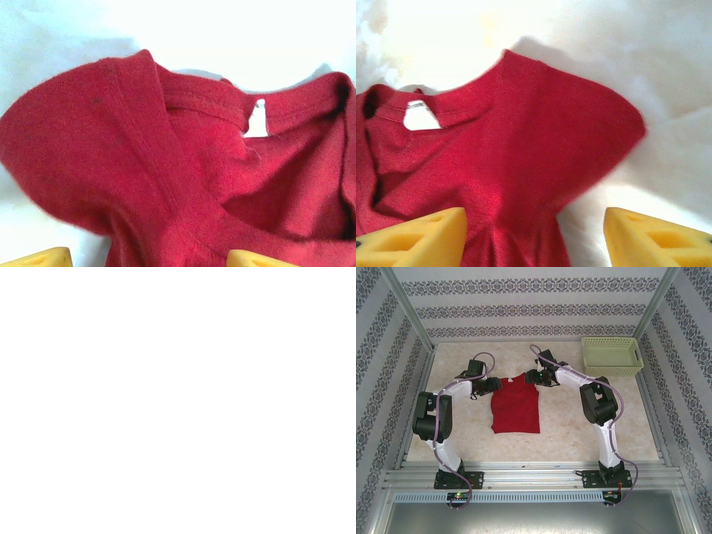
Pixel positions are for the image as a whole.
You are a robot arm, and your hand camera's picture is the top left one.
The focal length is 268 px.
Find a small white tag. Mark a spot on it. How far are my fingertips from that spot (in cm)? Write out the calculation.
Where the fingertips would meet: pixel (149, 262), depth ≈ 9.4 cm
Small white tag: pixel (257, 122), depth ≈ 16.8 cm
Ahead = object depth - fingertip depth = 16.8 - 9.4 = 7.4 cm
Right of the fingertips ≈ 6.9 cm
Down from the fingertips ≈ -6.1 cm
Total distance = √(ahead² + right² + down²) = √(7.4² + 6.9² + (-6.1)²) = 11.8 cm
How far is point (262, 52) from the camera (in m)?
0.171
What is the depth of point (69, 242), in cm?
12.7
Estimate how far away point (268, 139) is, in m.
0.173
